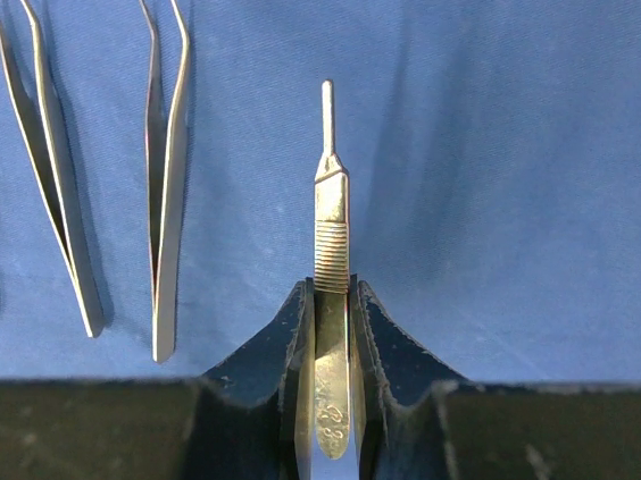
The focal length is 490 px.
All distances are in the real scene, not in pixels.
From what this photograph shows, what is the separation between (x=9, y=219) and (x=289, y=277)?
9.5 centimetres

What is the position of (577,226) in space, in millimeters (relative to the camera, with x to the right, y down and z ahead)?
(84, -4, 157)

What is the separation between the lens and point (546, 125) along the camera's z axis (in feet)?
0.474

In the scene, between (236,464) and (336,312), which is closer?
(236,464)

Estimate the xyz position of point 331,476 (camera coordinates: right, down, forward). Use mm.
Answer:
(5, 98, 204)

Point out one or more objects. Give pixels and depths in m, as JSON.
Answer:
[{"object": "slim flat steel instrument", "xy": [330, 201], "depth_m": 0.121}]

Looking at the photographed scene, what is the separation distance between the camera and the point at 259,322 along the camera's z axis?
0.179 m

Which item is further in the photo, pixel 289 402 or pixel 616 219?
pixel 616 219

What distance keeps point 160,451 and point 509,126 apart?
14.0cm

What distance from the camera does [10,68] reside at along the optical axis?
0.471 ft

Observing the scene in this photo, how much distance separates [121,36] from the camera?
141 mm

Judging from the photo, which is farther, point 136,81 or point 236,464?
point 136,81

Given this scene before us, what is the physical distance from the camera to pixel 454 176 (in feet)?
0.501

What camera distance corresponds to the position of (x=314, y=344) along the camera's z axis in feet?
0.418

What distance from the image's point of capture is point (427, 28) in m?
0.135

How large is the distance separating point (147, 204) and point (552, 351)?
0.152 m

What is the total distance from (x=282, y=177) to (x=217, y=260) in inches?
1.48

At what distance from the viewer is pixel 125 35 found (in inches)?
5.54
